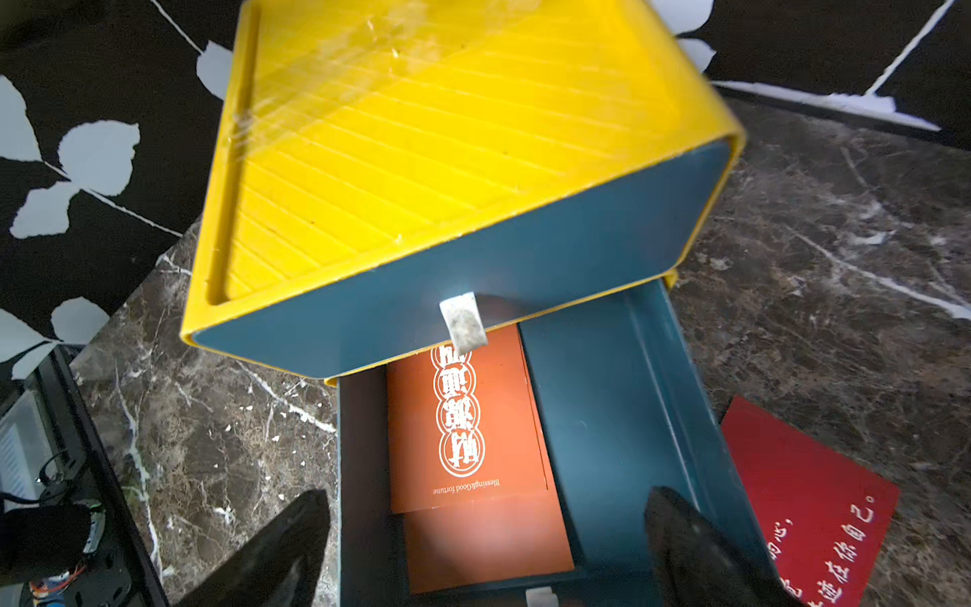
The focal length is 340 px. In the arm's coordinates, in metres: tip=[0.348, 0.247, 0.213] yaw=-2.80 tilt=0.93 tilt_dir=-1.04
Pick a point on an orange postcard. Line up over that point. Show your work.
Orange postcard: pixel (463, 422)
Going straight down, the gripper lands at: (532, 495)
Error right in the picture ≈ -0.042 m
Error up in the picture ≈ 0.039 m
Picture right, in the arm's axes = (cos(yaw), sin(yaw)) = (cos(-2.80), sin(-2.80)) = (-0.942, -0.335)
Picture up, in the arm's axes = (-sin(yaw), cos(yaw)) = (0.335, -0.942)
Move = error right × picture right + error up × picture up = -0.042 × (-0.942, -0.335) + 0.039 × (0.335, -0.942) = (0.053, -0.023) m
Target = tip + move = (0.348, 0.247) + (0.053, -0.023) = (0.401, 0.224) m
Distance to move = √(0.053² + (-0.023)²) = 0.058 m
Already lined up (within 0.02 m)? 0.058 ≥ 0.02, so no
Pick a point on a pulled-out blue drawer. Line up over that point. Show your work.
Pulled-out blue drawer: pixel (632, 433)
Going straight down, the gripper lands at: (532, 495)
Error right in the picture ≈ 0.061 m
Error up in the picture ≈ 0.030 m
Picture right, in the arm's axes = (cos(yaw), sin(yaw)) = (cos(-2.80), sin(-2.80)) = (-0.942, -0.335)
Picture up, in the arm's axes = (-sin(yaw), cos(yaw)) = (0.335, -0.942)
Move = error right × picture right + error up × picture up = 0.061 × (-0.942, -0.335) + 0.030 × (0.335, -0.942) = (-0.047, -0.049) m
Target = tip + move = (0.348, 0.247) + (-0.047, -0.049) = (0.301, 0.198) m
Distance to move = √((-0.047)² + (-0.049)²) = 0.068 m
Already lined up (within 0.02 m)? 0.068 ≥ 0.02, so no
